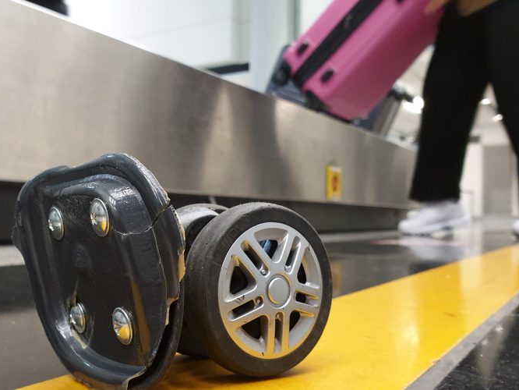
Q: Give me the depth of the spot at 99,202. Report lengths in cm. Answer in JSON.
A: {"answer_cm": 19.2}
Q: Give me the depth of the silver wheel hub seen at 270,289. Report lengths in cm. Answer in JSON.
A: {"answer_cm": 21.4}
Q: Give me the depth of the rubber tire seen at 209,279. Report lengths in cm. Answer in JSON.
A: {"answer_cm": 20.5}
Q: Give me the depth of the spot at 274,293. Report lengths in cm. Answer in JSON.
A: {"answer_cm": 21.4}
Q: Give me the depth of the spot at 277,288. Report lengths in cm. Answer in JSON.
A: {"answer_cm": 21.5}
Q: Give me the depth of the spot at 102,172. Report lengths in cm. Answer in JSON.
A: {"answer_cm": 19.8}
